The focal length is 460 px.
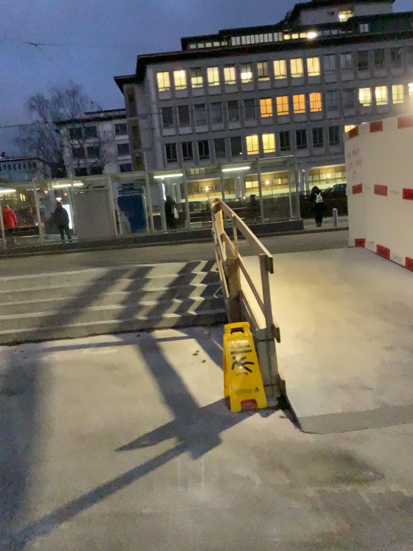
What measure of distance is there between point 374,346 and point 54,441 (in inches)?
109

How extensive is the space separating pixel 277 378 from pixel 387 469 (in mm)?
1069

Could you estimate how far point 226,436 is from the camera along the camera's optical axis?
9.91 ft

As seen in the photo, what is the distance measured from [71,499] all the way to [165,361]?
8.16 ft

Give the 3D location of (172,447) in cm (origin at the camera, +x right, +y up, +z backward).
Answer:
(-22, -115, -294)

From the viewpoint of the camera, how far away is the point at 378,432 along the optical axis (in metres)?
2.85

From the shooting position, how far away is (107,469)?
8.99 feet

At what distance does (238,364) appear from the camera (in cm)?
349

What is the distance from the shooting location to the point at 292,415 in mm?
3156

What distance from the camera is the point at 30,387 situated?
4.41m

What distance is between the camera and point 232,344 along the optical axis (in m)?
3.56

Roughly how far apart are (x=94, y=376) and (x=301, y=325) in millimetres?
2196

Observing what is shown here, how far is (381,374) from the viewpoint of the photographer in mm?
3580

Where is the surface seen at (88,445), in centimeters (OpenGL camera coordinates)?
(-79, -118, -306)

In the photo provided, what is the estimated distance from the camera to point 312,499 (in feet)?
7.52

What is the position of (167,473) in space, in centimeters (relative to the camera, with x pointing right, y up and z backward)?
(-22, -118, -264)
